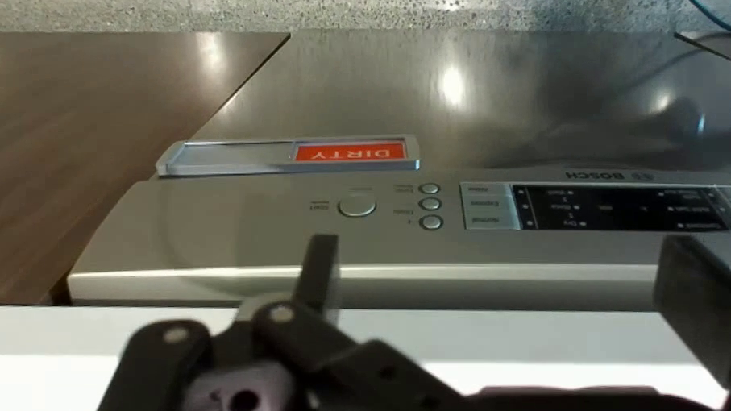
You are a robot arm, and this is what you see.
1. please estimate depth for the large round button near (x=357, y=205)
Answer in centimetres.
33.4 cm
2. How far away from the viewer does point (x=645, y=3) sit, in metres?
0.959 m
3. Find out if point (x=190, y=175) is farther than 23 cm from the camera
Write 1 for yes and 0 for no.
1
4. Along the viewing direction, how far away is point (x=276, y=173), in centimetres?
39.4 cm
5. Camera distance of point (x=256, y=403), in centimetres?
11.6 cm
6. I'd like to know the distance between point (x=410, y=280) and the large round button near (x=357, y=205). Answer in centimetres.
6.6 cm
